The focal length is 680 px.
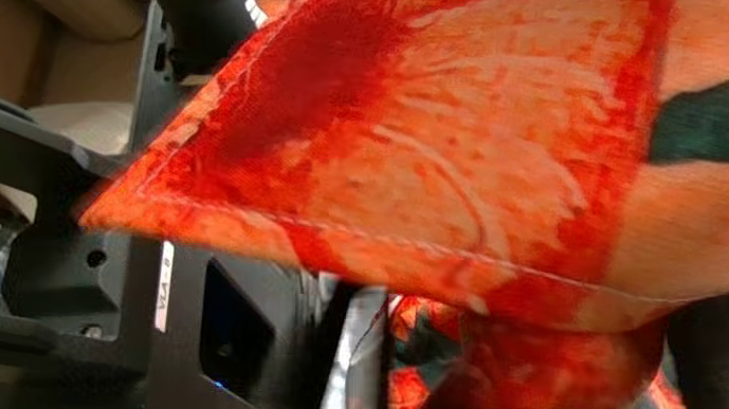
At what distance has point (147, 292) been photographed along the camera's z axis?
0.311 metres

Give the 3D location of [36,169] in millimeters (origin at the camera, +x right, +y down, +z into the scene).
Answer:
(-134, -14, 304)

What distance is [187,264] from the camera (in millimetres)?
347

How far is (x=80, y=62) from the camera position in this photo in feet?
5.718

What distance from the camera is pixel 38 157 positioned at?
0.300m

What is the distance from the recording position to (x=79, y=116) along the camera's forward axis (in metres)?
1.592

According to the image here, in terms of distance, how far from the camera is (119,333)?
28.9cm

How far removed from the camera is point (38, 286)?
0.297 m

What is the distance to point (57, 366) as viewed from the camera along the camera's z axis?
0.891 feet

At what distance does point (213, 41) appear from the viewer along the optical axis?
0.630 meters
